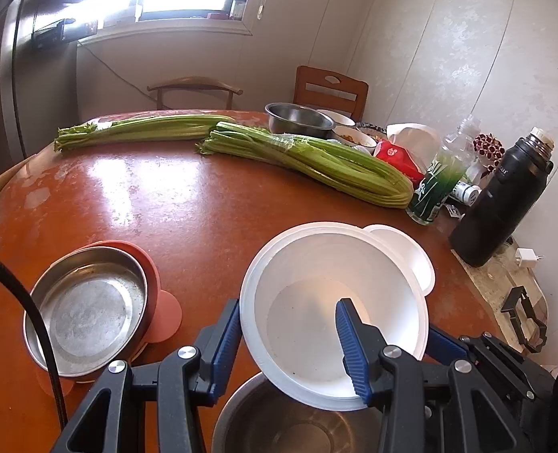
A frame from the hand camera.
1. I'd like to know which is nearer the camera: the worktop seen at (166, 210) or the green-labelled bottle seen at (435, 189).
worktop
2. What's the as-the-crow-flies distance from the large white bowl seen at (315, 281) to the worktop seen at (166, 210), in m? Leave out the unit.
0.238
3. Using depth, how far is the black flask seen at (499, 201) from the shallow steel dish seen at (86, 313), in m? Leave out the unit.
0.576
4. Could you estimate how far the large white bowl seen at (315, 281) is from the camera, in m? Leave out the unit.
0.160
